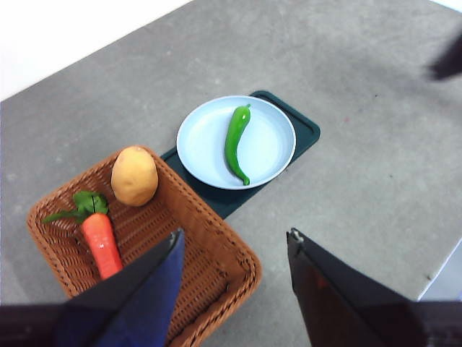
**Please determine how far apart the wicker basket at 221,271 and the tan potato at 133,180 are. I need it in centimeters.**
17.4

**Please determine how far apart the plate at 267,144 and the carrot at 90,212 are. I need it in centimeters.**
30.2

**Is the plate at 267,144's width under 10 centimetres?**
No

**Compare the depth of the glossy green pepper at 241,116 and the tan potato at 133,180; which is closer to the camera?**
tan potato

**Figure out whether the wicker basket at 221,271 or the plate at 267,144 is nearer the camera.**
wicker basket

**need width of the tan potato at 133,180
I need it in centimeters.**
6.3

